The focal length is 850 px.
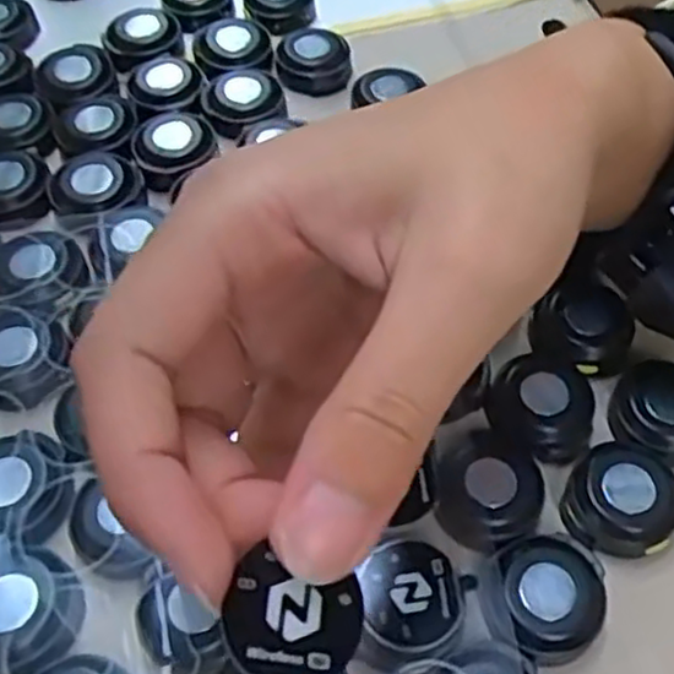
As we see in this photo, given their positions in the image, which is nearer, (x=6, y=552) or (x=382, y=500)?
(x=382, y=500)

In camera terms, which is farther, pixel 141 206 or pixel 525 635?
pixel 141 206

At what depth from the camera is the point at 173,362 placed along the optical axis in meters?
0.153

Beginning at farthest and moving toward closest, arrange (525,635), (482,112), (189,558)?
(525,635), (482,112), (189,558)

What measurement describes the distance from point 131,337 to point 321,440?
37mm

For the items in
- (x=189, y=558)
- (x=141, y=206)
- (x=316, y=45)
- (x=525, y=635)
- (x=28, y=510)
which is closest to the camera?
(x=189, y=558)

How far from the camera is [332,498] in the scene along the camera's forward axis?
14.5cm

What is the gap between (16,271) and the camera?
273 mm

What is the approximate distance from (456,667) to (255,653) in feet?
0.262

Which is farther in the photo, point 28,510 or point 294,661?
point 28,510

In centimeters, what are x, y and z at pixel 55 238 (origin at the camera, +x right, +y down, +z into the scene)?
(-9.0, -3.2, 27.9)

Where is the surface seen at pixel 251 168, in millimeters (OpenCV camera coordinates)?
(-16, -32, 160)

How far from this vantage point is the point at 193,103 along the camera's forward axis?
31.9 centimetres

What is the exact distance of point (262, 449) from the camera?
0.697 feet

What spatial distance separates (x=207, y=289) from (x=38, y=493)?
104 millimetres

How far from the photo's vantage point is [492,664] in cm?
20.5

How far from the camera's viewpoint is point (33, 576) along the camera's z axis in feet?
0.721

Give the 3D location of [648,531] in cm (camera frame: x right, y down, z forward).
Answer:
(8.0, 5.0, 22.0)

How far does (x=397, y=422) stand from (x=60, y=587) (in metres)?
0.114

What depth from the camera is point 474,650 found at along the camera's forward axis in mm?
207

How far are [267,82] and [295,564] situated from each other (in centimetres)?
22.1

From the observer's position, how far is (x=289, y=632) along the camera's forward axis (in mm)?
145
